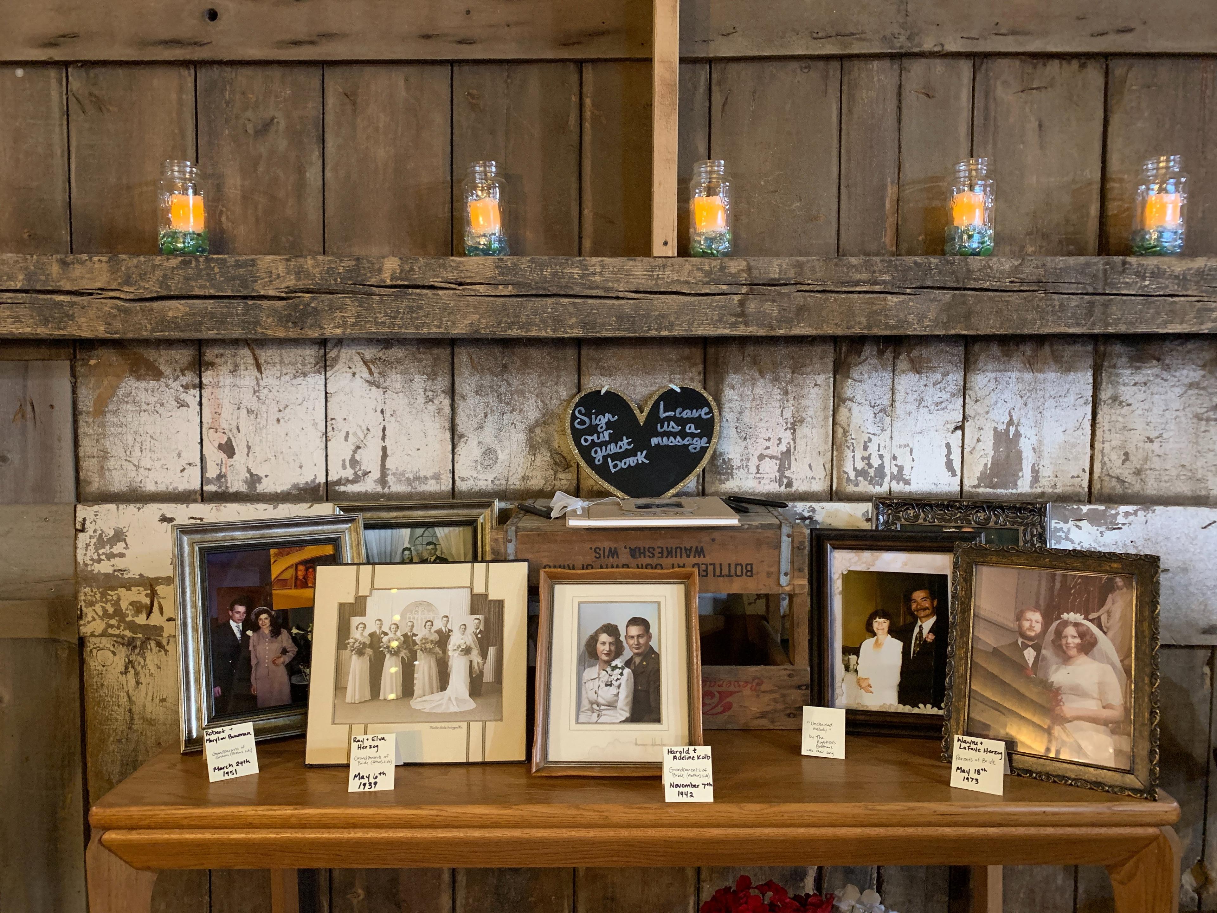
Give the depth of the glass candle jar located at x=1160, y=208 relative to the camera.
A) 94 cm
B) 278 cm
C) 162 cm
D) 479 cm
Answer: C
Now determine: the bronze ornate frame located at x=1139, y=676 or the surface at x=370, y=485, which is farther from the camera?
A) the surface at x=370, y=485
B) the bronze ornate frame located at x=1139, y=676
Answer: A
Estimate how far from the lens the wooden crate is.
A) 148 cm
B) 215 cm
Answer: A
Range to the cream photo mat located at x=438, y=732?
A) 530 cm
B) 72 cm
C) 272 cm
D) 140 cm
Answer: D
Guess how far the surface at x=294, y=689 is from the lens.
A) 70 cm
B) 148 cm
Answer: B
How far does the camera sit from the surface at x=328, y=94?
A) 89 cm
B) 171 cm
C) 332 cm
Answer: B
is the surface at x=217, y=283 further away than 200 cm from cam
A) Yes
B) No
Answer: B
